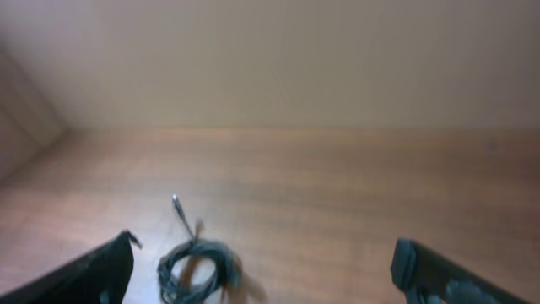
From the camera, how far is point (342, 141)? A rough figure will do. The camera is 61 cm from point (342, 141).
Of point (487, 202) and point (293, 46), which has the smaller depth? Point (487, 202) is closer to the camera.
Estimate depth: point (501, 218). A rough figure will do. Depth: 40 cm.
